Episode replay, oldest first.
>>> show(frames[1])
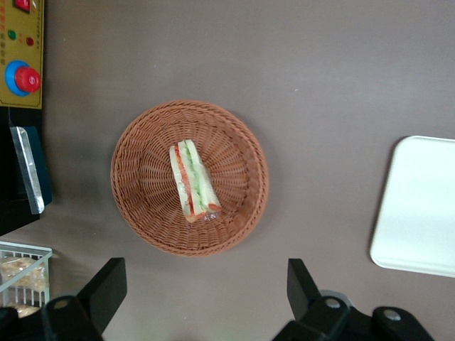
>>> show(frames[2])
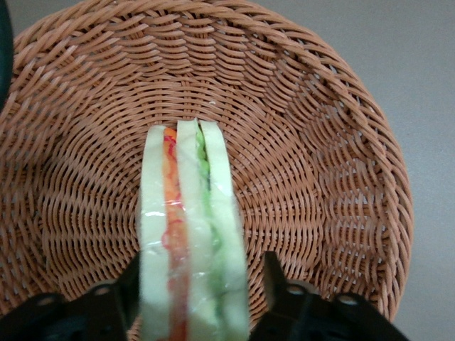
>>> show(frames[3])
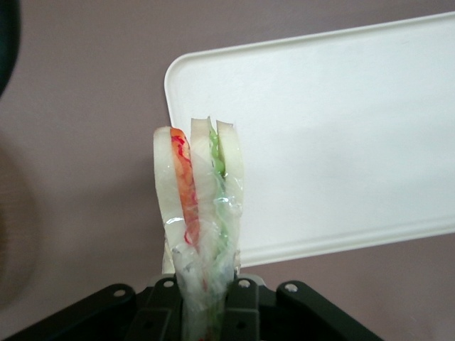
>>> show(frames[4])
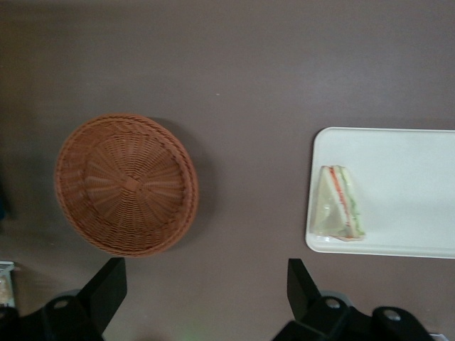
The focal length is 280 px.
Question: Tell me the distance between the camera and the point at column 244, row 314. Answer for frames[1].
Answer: 61.3 cm or so.

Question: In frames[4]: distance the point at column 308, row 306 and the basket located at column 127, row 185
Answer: Approximately 53.2 cm.

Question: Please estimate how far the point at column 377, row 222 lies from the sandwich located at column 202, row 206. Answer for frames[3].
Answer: Looks like 31.2 cm.

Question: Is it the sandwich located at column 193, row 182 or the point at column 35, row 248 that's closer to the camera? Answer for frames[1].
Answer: The nearer one is the sandwich located at column 193, row 182.

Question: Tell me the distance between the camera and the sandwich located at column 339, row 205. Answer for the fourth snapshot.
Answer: I'd estimate 50.8 cm.

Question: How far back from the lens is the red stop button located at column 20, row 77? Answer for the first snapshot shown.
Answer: 45.1 cm.

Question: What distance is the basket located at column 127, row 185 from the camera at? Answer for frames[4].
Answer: Around 58.1 cm.

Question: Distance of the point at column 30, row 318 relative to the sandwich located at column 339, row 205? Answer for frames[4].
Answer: Somewhere around 49.0 cm.

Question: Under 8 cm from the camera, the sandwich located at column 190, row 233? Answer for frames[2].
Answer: nope

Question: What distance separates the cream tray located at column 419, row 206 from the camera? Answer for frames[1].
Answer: That's 52.3 cm.

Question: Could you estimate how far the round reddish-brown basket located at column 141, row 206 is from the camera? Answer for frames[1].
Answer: The round reddish-brown basket located at column 141, row 206 sits about 55.4 cm away.

